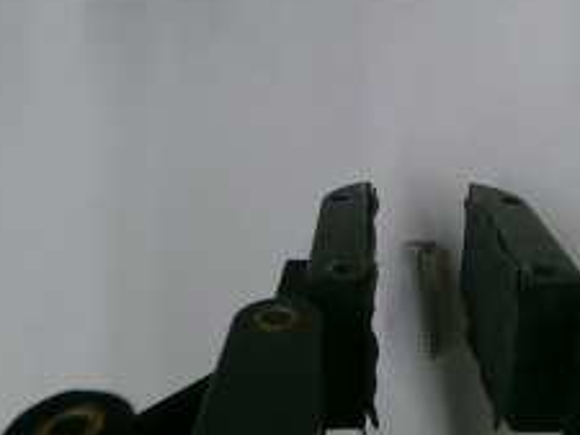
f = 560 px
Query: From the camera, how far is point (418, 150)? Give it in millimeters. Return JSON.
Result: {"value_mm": 126}
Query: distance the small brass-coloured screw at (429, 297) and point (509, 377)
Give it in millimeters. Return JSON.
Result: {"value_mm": 49}
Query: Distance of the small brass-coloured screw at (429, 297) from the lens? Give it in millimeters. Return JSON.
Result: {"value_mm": 118}
